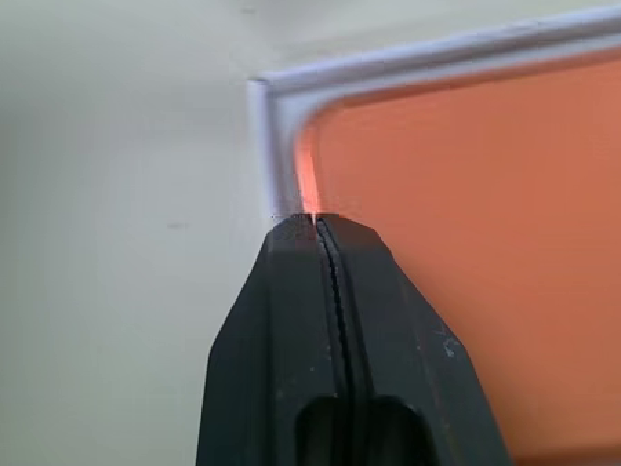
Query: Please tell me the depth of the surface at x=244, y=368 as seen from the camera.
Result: 63 mm.
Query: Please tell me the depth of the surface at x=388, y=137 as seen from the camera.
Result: 110 mm.
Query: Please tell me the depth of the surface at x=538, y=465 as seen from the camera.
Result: 92 mm.
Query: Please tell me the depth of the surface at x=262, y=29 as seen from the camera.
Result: 143 mm.
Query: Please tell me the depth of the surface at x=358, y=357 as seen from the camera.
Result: 63 mm.
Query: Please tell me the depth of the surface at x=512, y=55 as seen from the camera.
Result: 126 mm.
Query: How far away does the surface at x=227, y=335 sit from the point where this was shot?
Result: 68 mm.
